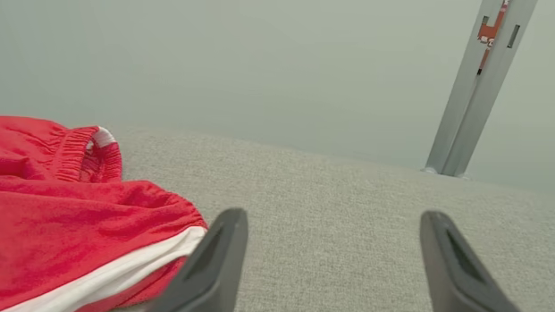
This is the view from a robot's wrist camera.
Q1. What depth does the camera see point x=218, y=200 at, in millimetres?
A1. Roughly 337 millimetres.

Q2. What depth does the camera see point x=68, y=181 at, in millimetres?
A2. Roughly 286 millimetres.

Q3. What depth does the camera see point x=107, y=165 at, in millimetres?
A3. Roughly 358 millimetres.

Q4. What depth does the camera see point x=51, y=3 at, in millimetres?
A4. Roughly 724 millimetres.

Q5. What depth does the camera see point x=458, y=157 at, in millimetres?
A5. Roughly 752 millimetres.

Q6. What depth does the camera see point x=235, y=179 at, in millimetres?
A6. Roughly 374 millimetres.

